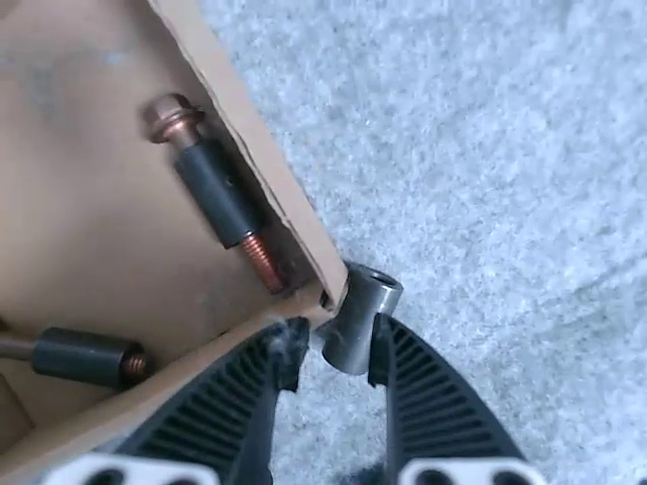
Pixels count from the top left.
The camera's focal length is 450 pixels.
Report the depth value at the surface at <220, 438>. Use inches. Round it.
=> I'd estimate 3 in.
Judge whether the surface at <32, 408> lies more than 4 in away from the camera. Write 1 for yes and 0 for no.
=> 1
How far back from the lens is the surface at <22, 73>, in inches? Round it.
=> Looks like 5 in.
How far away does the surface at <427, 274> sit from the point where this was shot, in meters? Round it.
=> Estimated at 0.14 m.
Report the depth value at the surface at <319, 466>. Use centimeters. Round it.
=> Maybe 16 cm.
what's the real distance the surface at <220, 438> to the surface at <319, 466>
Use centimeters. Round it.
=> roughly 9 cm
